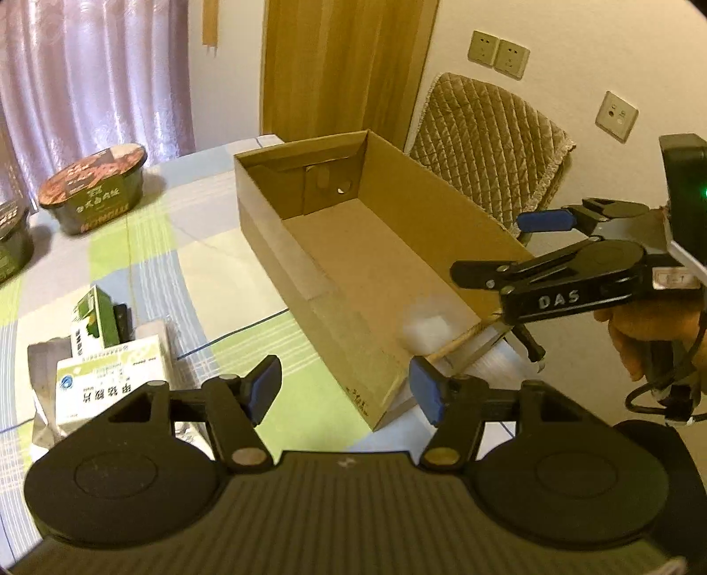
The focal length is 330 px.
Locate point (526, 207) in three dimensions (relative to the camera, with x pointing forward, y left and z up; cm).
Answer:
(67.3, -41.1, 17.5)

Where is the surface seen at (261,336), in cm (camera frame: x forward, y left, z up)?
(36.0, 9.8, -6.0)

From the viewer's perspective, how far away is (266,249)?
374 millimetres

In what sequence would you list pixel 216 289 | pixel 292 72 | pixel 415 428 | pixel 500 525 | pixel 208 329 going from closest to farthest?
1. pixel 500 525
2. pixel 415 428
3. pixel 208 329
4. pixel 216 289
5. pixel 292 72

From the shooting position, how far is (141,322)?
0.342 m

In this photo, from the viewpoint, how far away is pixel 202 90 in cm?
96.5

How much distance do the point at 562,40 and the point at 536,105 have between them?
0.619ft

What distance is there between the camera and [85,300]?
11.81 inches

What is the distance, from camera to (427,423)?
313 millimetres

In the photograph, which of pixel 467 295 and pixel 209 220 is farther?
pixel 209 220

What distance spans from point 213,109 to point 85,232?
70.8 centimetres

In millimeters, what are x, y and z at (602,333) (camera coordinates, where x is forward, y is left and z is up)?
(678, -673, -132)

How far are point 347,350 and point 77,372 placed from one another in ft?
0.833

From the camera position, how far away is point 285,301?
15.51 inches

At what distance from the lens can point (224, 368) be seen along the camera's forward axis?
32.6cm

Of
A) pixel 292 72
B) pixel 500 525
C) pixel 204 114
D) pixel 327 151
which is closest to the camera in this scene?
pixel 500 525

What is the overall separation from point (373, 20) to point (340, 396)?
0.806 m

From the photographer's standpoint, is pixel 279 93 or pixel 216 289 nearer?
pixel 216 289

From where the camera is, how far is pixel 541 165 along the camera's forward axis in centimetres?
60.9

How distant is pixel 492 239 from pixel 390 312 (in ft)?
0.500

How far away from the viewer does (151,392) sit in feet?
0.260

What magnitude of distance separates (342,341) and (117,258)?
1.204ft
